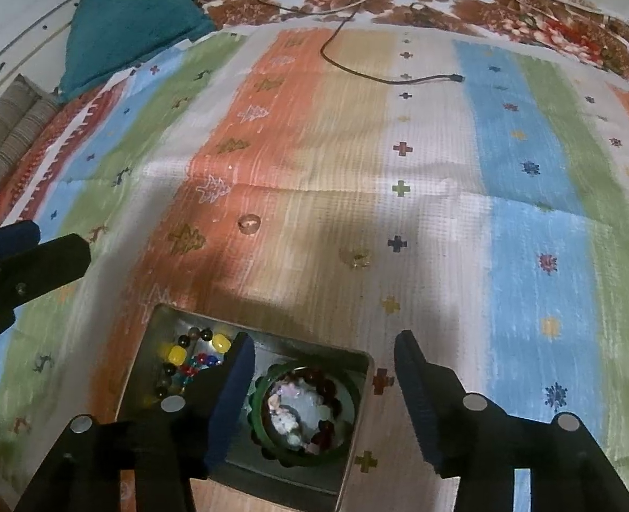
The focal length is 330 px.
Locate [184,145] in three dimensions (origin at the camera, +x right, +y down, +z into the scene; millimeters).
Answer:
(-162, -136, 371)

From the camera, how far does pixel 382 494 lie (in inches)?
6.75

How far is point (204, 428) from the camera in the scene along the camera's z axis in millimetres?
70

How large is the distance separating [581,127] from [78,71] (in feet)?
3.325

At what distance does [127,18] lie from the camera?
559 mm

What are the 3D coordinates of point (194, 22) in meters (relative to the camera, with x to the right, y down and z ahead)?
(-0.286, -0.543, 0.588)

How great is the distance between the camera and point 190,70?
19.45 inches

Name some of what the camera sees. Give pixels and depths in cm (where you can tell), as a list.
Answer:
- multicoloured bead string (181, 356)
- dark red bead bracelet (328, 428)
- plug (454, 78): 38.6 cm
- metal tin (331, 492)
- green bangle (355, 396)
- teal garment (133, 29): 55.7 cm

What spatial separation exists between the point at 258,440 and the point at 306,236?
0.564 feet

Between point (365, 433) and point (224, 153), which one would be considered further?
point (224, 153)

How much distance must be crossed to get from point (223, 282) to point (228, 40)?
52.7 centimetres

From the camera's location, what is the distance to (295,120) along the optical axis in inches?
14.60

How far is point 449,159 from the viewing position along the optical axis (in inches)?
12.11

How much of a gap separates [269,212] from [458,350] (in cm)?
20.3

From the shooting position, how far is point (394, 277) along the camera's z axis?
255 mm

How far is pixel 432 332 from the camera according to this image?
0.226 m

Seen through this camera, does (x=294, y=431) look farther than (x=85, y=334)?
No

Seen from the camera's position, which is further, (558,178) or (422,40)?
(422,40)
